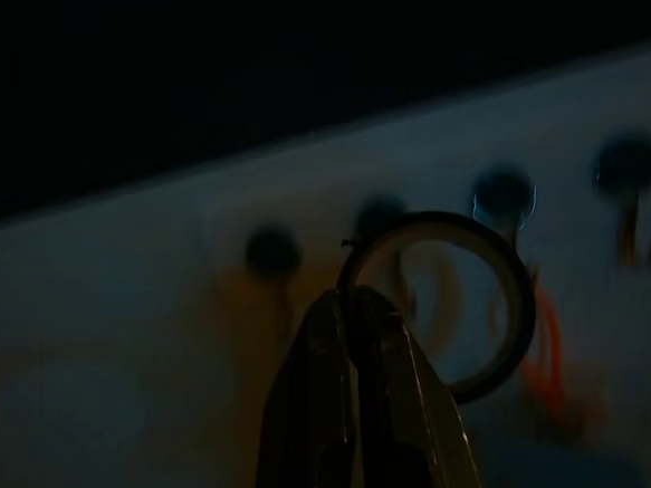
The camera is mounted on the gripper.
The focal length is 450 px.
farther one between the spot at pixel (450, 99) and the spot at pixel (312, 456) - The spot at pixel (450, 99)
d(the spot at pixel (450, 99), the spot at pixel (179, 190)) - 106 mm
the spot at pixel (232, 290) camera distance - 172 mm
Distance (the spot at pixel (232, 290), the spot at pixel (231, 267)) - 9 mm
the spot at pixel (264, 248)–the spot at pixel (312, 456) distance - 110 mm
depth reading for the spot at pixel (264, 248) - 171 mm
